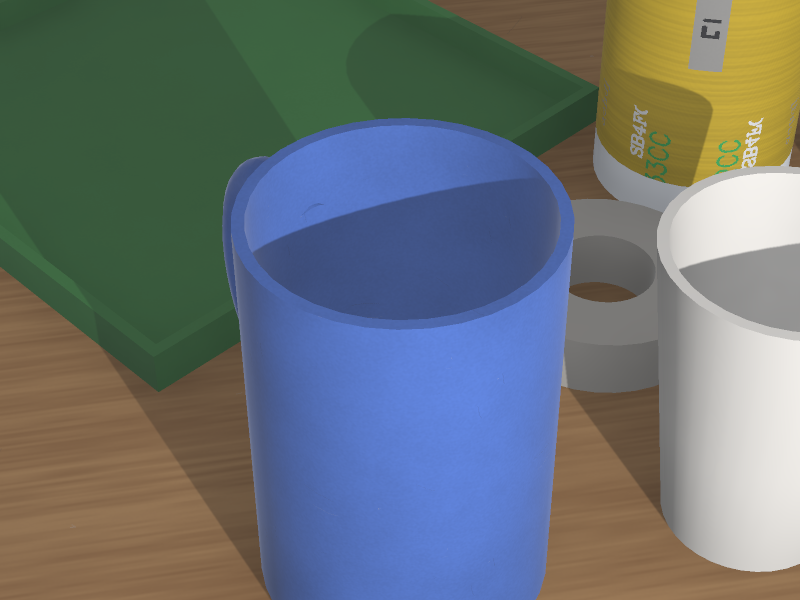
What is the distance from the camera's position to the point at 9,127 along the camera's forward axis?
0.582 m

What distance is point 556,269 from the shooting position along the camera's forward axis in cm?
34.7

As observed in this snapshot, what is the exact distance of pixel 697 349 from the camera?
0.382 metres

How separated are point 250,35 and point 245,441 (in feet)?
0.709

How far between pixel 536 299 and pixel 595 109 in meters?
0.254

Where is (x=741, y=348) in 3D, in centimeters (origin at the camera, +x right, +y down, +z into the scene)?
(7.8, 1.1, 37.1)

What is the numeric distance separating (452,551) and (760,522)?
8.6 cm

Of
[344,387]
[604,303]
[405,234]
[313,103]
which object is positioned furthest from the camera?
[313,103]

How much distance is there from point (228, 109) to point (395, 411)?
0.267 meters

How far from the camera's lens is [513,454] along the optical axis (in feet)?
1.214

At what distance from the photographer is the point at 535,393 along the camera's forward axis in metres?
0.364

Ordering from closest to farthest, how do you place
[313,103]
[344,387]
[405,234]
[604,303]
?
1. [344,387]
2. [405,234]
3. [604,303]
4. [313,103]

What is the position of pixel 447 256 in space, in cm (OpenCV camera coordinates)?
(1.2, -1.1, 41.2)

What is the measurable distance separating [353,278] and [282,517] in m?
0.065

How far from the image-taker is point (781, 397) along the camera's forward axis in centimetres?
37.8

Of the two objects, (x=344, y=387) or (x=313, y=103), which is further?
(x=313, y=103)

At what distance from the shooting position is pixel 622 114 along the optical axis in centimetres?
53.2

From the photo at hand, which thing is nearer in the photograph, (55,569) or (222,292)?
(55,569)

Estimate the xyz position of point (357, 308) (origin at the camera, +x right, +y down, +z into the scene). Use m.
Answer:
(-0.011, 0.002, 0.423)

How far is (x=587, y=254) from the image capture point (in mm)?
512

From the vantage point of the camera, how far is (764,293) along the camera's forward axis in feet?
1.416

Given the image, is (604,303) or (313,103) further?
(313,103)

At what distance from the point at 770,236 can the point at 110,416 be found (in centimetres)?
19.5
